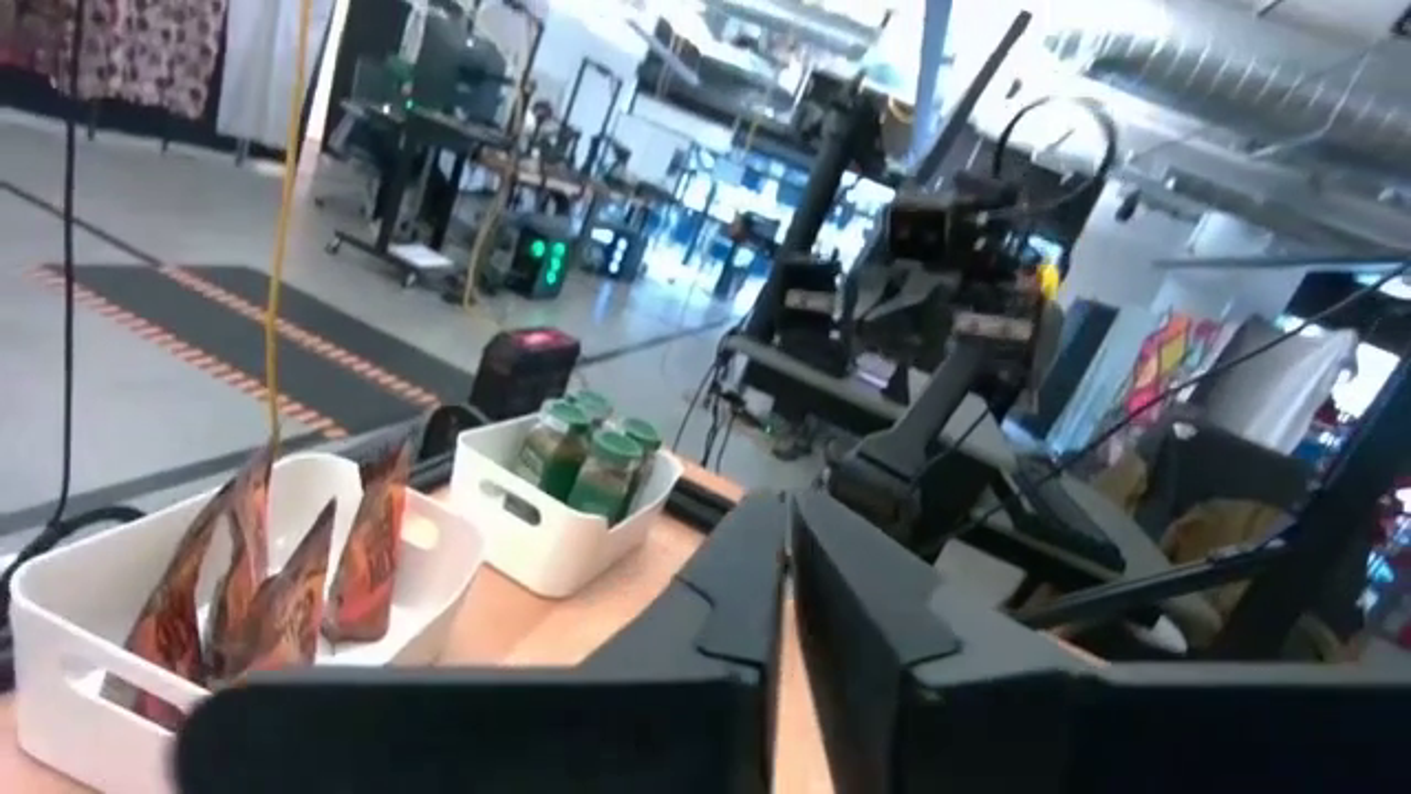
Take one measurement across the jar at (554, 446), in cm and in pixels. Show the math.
Real size ≈ 5.1 cm
Edges: (529, 434), (583, 461)
Apparent size = √((583 - 529)² + (461 - 434)²) = 60 px
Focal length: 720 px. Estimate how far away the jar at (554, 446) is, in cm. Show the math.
Depth = focal length · real size / apparent size = 720 · 5.1 / 60 = 61.2 cm
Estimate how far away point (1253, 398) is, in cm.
405.0
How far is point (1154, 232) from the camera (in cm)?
476.1
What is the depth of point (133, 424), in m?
1.919
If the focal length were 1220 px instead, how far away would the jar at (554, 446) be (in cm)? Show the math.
Depth = focal length · real size / apparent size = 1220 · 5.1 / 60 = 103.7 cm
